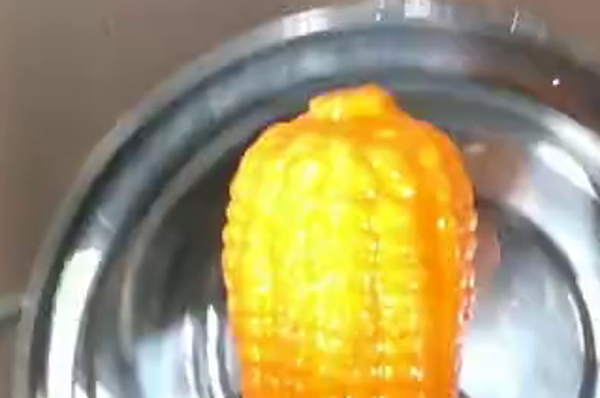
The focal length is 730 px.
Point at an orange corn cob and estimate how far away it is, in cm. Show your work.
Position in the image: (350, 213)
Edges: (237, 346), (457, 346)
Size in the image = 457 - 237 = 220 px
Physical size ≈ 3.2 cm
Depth = focal length * physical size / size in the image = 730 * 3.2 / 220 = 10.6 cm
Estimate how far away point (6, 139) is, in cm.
40.0
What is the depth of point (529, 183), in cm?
22.1
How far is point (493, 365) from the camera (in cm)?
25.7
